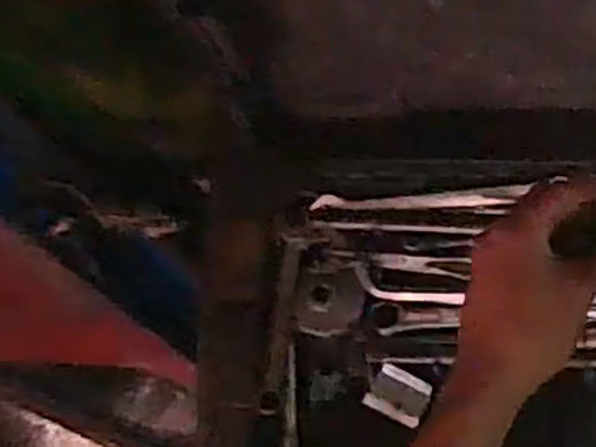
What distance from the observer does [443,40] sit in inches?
28.57

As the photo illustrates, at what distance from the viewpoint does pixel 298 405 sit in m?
0.83

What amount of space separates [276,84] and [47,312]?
657mm

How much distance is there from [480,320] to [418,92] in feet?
1.08

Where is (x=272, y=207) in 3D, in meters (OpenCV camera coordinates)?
(-0.017, -0.014, 0.820)

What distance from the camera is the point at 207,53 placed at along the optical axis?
74.0 centimetres

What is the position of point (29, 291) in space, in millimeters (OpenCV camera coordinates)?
(-331, 91, 1277)

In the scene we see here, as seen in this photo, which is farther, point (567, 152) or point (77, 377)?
point (77, 377)

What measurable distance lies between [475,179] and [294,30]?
19.4 centimetres

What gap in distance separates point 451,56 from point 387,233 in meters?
0.17

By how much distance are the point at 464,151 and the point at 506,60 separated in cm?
8.9

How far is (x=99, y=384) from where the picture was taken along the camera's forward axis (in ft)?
4.45

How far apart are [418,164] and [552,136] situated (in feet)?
0.40

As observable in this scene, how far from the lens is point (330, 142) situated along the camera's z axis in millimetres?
792

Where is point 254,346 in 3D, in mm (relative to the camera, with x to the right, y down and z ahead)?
(-34, 111, 835)

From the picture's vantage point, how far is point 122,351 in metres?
1.35

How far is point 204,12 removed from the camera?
71.3 centimetres

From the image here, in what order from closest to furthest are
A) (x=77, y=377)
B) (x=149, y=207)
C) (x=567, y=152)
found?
1. (x=567, y=152)
2. (x=149, y=207)
3. (x=77, y=377)

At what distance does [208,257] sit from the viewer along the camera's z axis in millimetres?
871

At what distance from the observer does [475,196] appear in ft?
2.56

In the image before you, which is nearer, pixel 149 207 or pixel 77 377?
pixel 149 207

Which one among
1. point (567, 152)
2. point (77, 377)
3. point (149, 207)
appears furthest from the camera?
point (77, 377)
